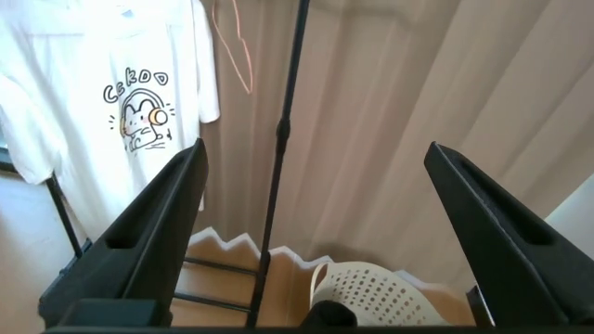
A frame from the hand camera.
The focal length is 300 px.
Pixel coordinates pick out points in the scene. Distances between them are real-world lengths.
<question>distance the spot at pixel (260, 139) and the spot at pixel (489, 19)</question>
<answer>70.6 centimeters</answer>
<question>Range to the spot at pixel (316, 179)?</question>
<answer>109.8 centimeters</answer>
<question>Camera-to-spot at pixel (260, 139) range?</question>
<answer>102.8 centimeters</answer>
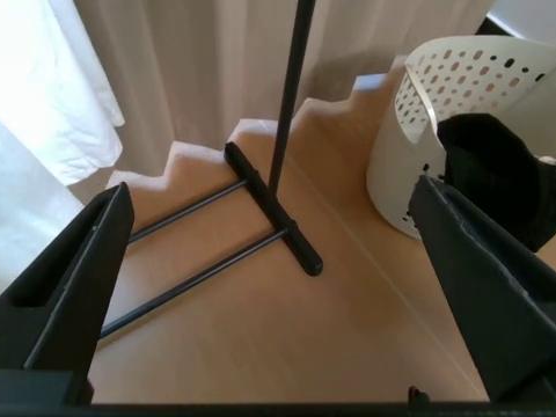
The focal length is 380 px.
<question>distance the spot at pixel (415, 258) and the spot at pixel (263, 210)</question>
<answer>37.0 centimeters</answer>
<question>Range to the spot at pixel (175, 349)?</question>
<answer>73.1 centimeters</answer>
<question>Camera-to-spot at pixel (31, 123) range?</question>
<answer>43.2 centimeters</answer>
